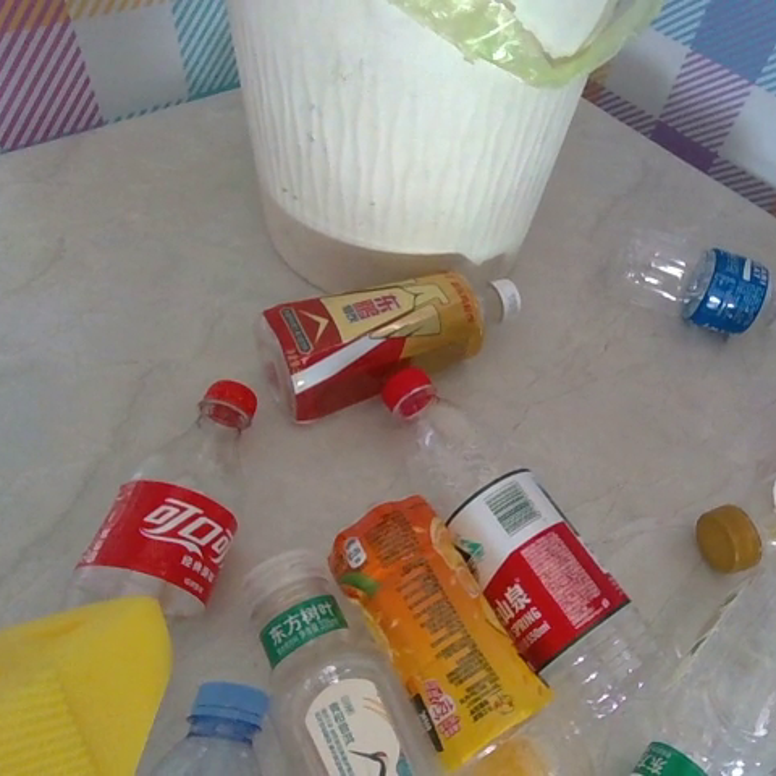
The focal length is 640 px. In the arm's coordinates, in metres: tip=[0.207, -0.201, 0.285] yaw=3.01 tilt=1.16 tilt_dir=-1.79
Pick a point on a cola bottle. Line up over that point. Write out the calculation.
Cola bottle: at (162, 534)
Spot straight below the gripper: below the image
Gap right in the image ≈ -0.115 m
Gap up in the image ≈ 0.106 m
Image right, in the arm's axes = (cos(yaw), sin(yaw)) = (cos(3.01), sin(3.01)) = (-0.991, 0.131)
Image up, in the arm's axes = (-sin(yaw), cos(yaw)) = (-0.131, -0.991)
Move = gap right × image right + gap up × image up = -0.115 × (-0.991, 0.131) + 0.106 × (-0.131, -0.991) = (0.100, -0.120) m
New position = tip + move = (0.207, -0.201) + (0.100, -0.120) = (0.307, -0.321) m
Distance to move = √(0.100² + (-0.120)²) = 0.156 m
Lined up to begin with (within 0.02 m)? 0.156 ≥ 0.02, so no
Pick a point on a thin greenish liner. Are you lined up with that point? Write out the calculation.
Thin greenish liner: at (506, 41)
Spot straight below the gripper: below the image
Gap right in the image ≈ 0.021 m
Gap up in the image ≈ 0.298 m
Image right, in the arm's axes = (cos(yaw), sin(yaw)) = (cos(3.01), sin(3.01)) = (-0.991, 0.131)
Image up, in the arm's axes = (-sin(yaw), cos(yaw)) = (-0.131, -0.991)
Move = gap right × image right + gap up × image up = 0.021 × (-0.991, 0.131) + 0.298 × (-0.131, -0.991) = (-0.060, -0.293) m
New position = tip + move = (0.207, -0.201) + (-0.060, -0.293) = (0.147, -0.494) m
Distance to move = √((-0.060)² + (-0.293)²) = 0.299 m
Lined up (within 0.02 m)? 0.299 ≥ 0.02, so no
